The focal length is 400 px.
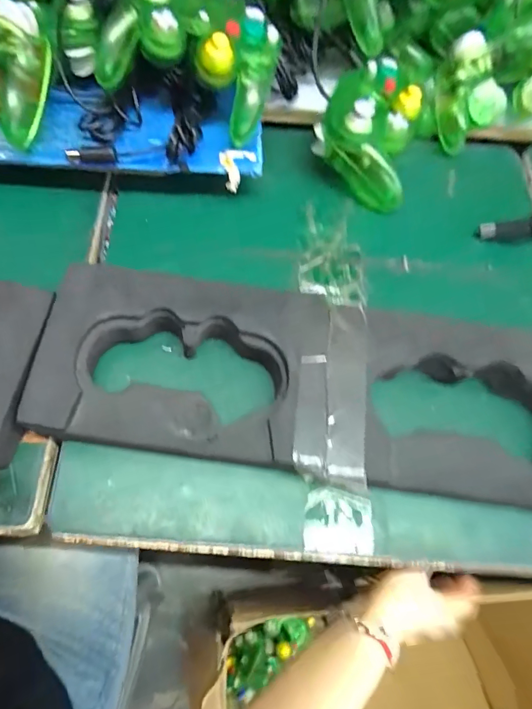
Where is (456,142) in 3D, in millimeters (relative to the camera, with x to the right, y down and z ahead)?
(175, -200, 433)

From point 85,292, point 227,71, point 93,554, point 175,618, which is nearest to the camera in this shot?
point 85,292

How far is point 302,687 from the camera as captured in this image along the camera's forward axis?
1.011 feet

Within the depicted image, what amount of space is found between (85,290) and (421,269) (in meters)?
0.28

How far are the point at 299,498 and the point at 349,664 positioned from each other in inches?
6.57

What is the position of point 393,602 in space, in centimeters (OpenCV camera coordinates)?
(10.8, 22.2, 36.3)

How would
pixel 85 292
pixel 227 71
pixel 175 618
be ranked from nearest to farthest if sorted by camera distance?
pixel 85 292, pixel 227 71, pixel 175 618

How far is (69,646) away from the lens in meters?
0.34

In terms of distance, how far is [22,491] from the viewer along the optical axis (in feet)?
0.80

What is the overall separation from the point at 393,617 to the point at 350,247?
0.33 m

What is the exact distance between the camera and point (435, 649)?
36.65 inches

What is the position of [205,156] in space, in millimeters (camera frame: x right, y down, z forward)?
(-57, -170, 358)

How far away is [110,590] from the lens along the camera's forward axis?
0.39m

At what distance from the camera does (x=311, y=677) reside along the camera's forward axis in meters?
0.31

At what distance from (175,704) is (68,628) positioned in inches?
23.61

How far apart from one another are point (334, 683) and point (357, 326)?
27.6 cm

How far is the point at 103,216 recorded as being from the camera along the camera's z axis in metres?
0.35

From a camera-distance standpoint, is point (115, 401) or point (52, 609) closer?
point (115, 401)

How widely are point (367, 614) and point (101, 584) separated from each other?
0.26 m

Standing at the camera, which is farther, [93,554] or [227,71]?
[93,554]

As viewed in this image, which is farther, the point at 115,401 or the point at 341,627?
the point at 341,627

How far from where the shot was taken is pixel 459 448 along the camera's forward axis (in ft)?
0.90

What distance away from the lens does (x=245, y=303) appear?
0.29 metres
